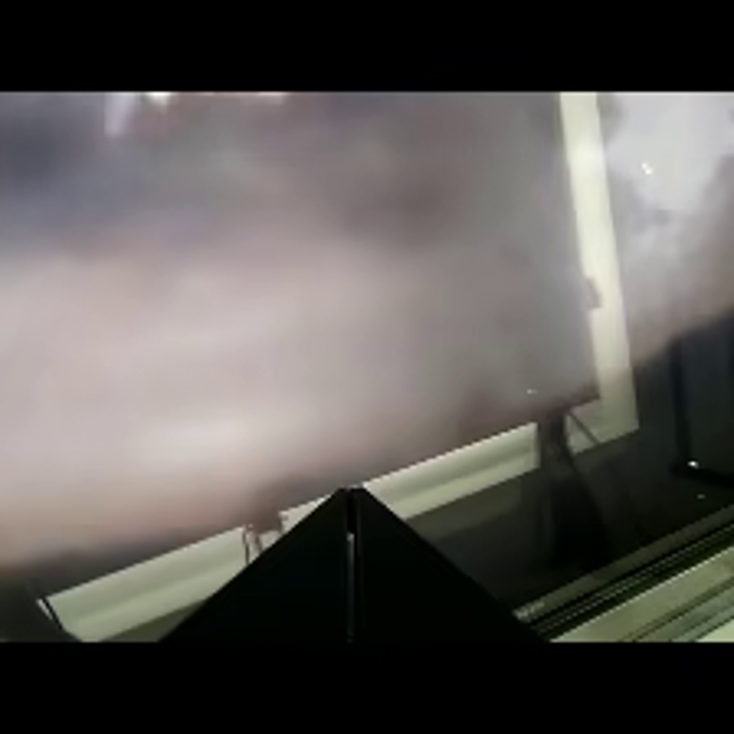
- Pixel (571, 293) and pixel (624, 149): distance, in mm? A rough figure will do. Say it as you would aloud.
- ninety-five millimetres
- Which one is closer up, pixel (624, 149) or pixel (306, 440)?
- pixel (306, 440)
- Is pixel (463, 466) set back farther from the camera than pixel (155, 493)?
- yes
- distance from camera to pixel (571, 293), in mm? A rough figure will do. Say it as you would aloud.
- four hundred seventy-five millimetres
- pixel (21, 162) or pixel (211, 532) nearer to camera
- pixel (21, 162)
